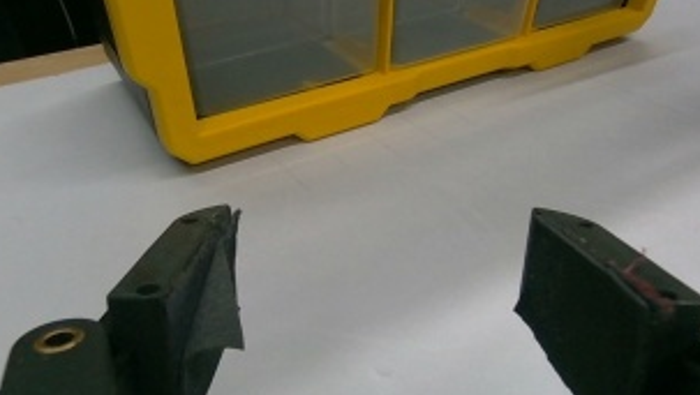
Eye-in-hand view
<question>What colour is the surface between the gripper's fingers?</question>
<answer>The surface is white.</answer>
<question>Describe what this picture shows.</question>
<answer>Two dark gripper fingers are held open above a pale surface, with a yellow-framed case with clear panels in front of them.</answer>
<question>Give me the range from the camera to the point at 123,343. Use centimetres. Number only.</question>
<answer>6.9</answer>
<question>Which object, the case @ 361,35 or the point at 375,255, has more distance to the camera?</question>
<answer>case @ 361,35</answer>
